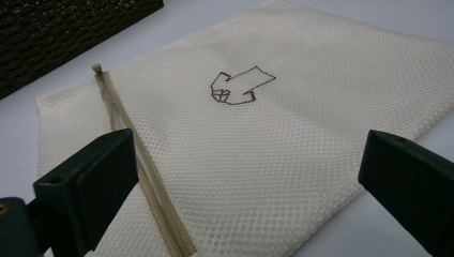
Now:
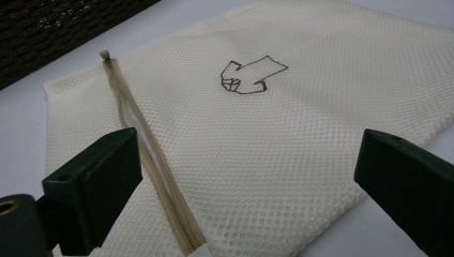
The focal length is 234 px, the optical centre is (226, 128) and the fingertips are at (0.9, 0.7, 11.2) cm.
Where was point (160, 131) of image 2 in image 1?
[151, 142]
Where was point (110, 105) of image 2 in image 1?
[102, 118]
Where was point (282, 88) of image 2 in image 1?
[270, 98]
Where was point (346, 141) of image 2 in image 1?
[331, 149]
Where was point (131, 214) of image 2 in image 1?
[123, 226]
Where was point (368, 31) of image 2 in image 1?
[352, 42]
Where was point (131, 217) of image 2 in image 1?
[123, 229]
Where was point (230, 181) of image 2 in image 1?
[220, 190]
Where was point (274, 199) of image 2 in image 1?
[262, 207]
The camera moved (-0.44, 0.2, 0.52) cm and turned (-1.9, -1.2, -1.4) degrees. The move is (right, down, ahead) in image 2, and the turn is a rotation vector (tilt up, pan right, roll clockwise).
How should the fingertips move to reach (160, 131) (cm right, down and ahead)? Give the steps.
Match in image 1: (151, 142)
Lens distortion: small
Corrected for the turn = (151, 142) rotated by (1.9, 1.2, 1.4) degrees = (156, 132)
Parallax in x = 156 - 160 = -4 px, too small to triangulate
Depth: about 19.8 cm
Right of the camera = (x - centre x) * depth / focal length = (160 - 226) * 19.8 / 234 = -5.6 cm
Down from the camera = (y - centre y) * depth / focal length = (131 - 128) * 19.8 / 234 = 0.3 cm
From the fingertips = (right, down, depth) - fingertips = (-5.6, 0.3, 19.8) - (0.9, 0.7, 11.2) = (-6.5, -0.4, 8.6) cm
Would closing now pinch that exact spot? no
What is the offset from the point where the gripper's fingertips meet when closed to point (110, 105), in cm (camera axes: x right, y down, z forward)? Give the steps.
Match in image 1: (102, 118)
Lens distortion: small
Corrected for the turn = (102, 118) rotated by (1.9, 1.2, 1.4) degrees = (108, 107)
Parallax in x = 108 - 110 = -2 px, too small to triangulate
Depth: about 23.1 cm
Right of the camera = (x - centre x) * depth / focal length = (110 - 226) * 23.1 / 234 = -11.5 cm
Down from the camera = (y - centre y) * depth / focal length = (105 - 128) * 23.1 / 234 = -2.3 cm
From the fingertips = (right, down, depth) - fingertips = (-11.5, -2.3, 23.1) - (0.9, 0.7, 11.2) = (-12.4, -3.0, 11.9) cm
Would closing now pinch that exact spot? no
